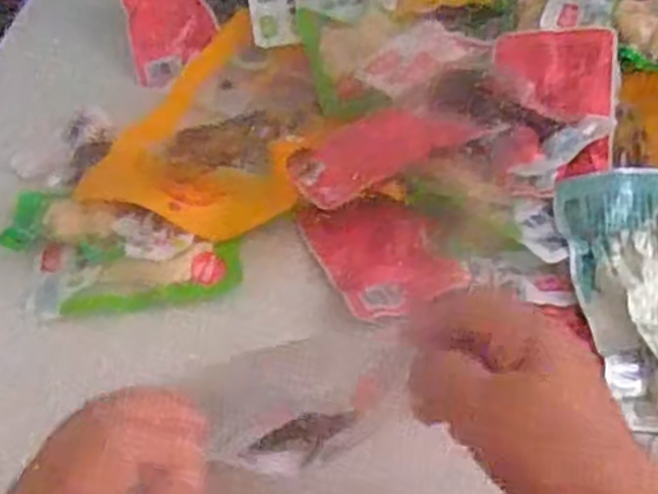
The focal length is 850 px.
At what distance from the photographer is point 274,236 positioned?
0.527 metres

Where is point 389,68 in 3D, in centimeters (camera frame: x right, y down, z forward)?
(4.0, -11.9, 57.0)

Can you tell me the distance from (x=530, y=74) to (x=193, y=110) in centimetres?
23.3

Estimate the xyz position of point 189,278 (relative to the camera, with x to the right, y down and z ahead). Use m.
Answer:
(-0.086, 0.019, 0.517)

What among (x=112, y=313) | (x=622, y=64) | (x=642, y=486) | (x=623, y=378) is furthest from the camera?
(x=622, y=64)

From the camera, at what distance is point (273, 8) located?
66.2cm

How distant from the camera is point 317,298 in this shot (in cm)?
50.5

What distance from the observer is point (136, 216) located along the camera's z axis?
534 mm

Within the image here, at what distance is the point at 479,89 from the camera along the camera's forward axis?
55.6cm

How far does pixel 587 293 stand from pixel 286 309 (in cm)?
17.1

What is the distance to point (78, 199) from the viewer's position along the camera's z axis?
21.51 inches

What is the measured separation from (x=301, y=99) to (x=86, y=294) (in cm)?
20.9

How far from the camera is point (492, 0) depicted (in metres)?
0.627

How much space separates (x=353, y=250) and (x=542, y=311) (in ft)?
0.381

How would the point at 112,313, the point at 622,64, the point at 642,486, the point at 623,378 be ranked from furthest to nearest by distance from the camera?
1. the point at 622,64
2. the point at 112,313
3. the point at 623,378
4. the point at 642,486

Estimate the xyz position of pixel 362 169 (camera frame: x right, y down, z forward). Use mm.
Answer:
(20, -49, 539)

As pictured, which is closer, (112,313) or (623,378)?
(623,378)

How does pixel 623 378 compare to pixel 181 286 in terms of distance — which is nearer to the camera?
pixel 623 378

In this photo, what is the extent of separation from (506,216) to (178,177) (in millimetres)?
209

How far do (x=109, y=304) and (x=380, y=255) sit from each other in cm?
16.8

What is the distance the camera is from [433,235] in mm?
511

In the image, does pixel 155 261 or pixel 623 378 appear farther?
pixel 155 261

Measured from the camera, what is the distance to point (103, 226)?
20.76 inches
